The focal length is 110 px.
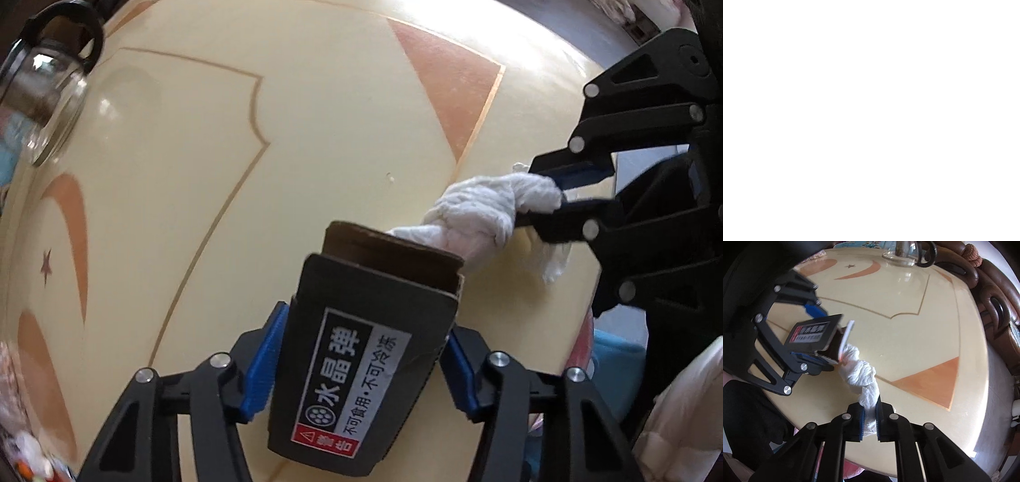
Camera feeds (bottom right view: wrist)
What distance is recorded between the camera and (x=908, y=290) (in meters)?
0.219

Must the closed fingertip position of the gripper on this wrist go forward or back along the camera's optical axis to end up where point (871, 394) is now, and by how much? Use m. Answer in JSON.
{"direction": "back", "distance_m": 0.029}

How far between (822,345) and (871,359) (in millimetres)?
70

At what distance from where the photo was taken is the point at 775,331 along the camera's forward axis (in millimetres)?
174

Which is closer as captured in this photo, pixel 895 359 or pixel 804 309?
pixel 895 359

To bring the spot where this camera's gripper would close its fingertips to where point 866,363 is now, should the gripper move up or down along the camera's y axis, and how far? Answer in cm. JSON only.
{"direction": "up", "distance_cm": 3.9}

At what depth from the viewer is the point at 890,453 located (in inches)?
4.51

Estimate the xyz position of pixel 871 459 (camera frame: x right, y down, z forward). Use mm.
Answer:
(2, 121, 112)

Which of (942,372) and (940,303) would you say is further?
(940,303)

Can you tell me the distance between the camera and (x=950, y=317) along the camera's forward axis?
0.196 metres

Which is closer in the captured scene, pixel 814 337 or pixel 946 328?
pixel 814 337

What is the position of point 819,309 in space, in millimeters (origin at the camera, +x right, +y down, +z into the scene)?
(-67, -75, 126)

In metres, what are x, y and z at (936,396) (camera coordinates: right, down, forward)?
(0.095, 0.043, 0.140)

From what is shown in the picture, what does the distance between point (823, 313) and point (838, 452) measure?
0.154m

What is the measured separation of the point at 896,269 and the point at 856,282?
0.160 metres

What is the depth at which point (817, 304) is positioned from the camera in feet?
0.396

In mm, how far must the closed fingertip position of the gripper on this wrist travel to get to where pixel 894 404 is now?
33

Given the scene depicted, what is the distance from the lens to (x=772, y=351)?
6.8cm

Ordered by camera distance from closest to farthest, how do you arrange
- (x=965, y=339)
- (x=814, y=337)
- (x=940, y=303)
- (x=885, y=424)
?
(x=885, y=424) < (x=814, y=337) < (x=965, y=339) < (x=940, y=303)

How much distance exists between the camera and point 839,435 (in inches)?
2.30

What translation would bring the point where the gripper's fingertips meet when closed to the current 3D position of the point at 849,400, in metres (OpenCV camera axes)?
(-0.027, 0.007, 0.008)

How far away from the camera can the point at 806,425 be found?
64 millimetres

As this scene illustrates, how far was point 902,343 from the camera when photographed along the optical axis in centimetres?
16.6

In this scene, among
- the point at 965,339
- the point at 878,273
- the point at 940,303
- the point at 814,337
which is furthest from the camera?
the point at 878,273

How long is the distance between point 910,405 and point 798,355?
0.141 m

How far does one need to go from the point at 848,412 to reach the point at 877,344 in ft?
0.355

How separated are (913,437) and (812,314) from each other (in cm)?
17.5
